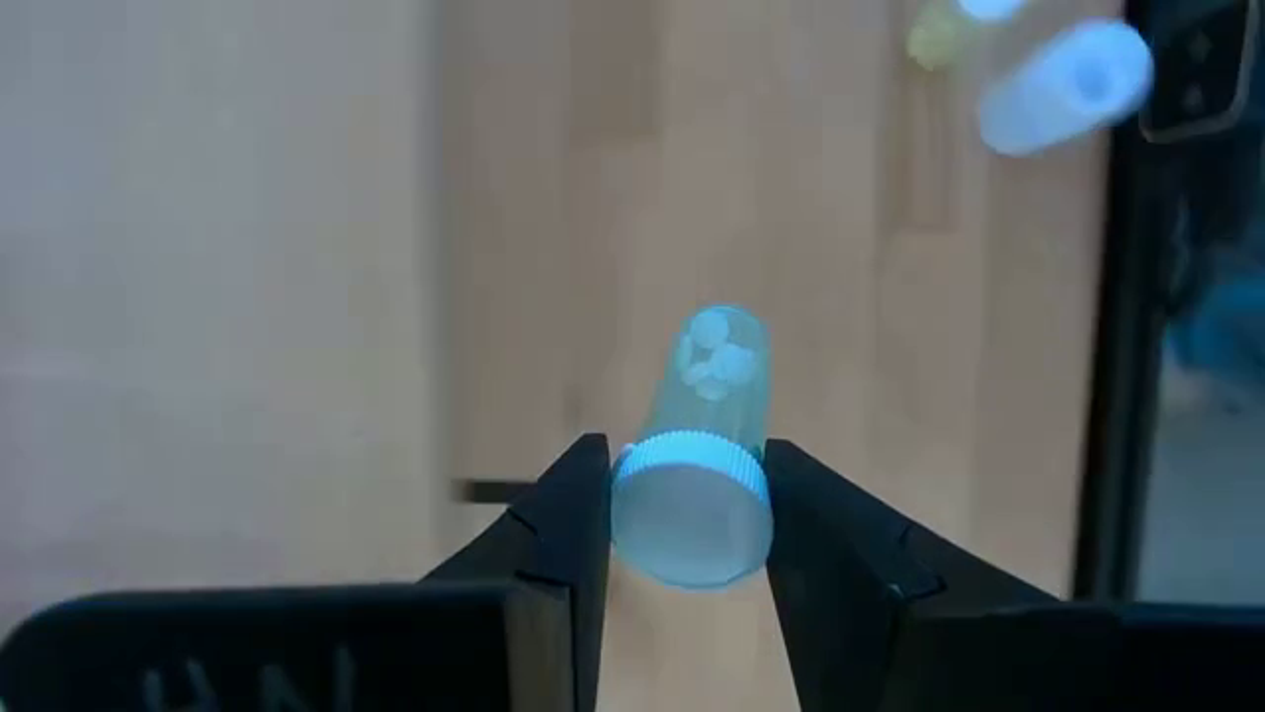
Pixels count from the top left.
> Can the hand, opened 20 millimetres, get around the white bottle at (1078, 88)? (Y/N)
N
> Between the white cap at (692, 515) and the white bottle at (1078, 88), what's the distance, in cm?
21.6 centimetres
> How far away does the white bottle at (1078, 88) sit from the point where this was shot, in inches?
8.4 inches
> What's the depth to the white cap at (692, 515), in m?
0.093 metres
